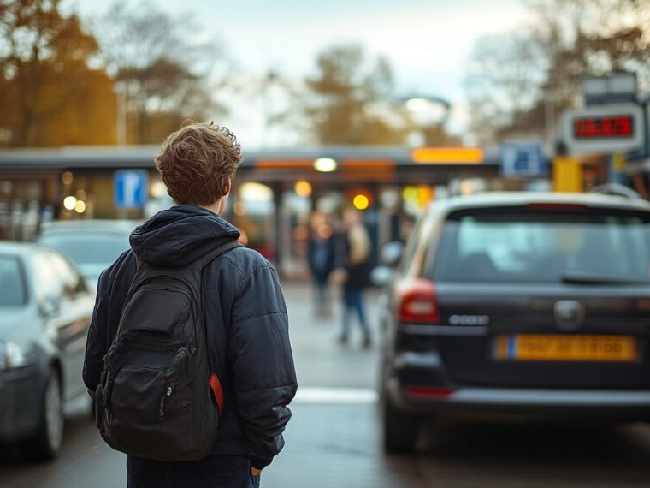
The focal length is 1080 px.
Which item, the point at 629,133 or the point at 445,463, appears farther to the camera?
the point at 629,133

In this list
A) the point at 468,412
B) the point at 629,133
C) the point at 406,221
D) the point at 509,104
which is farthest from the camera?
the point at 509,104

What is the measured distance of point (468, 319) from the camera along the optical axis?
229 inches

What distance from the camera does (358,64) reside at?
60.3 m

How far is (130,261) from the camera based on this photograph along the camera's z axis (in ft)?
9.82

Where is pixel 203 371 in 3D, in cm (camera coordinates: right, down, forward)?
(-31, 33, 280)

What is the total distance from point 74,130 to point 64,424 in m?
6.26

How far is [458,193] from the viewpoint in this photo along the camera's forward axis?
7339 millimetres

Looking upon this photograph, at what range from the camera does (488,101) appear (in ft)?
174

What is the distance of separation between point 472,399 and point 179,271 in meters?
3.25

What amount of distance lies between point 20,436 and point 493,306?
2792 mm

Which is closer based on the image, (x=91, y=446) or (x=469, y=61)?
(x=91, y=446)

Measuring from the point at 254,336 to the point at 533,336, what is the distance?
3.27 metres

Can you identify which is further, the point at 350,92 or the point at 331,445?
the point at 350,92

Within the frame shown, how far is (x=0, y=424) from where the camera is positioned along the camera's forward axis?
6.07 meters

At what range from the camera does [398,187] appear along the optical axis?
29771 mm

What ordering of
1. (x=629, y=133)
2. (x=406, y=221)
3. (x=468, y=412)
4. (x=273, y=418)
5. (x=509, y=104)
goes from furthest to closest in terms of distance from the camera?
1. (x=509, y=104)
2. (x=406, y=221)
3. (x=629, y=133)
4. (x=468, y=412)
5. (x=273, y=418)

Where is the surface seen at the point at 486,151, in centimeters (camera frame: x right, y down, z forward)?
(414, -238, 2771)

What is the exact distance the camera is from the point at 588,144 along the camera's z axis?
39.2ft

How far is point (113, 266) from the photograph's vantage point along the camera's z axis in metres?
3.03

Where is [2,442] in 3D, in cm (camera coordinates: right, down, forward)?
(-183, 113, 617)

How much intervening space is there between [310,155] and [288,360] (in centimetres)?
2557

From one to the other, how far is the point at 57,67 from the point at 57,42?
0.36m
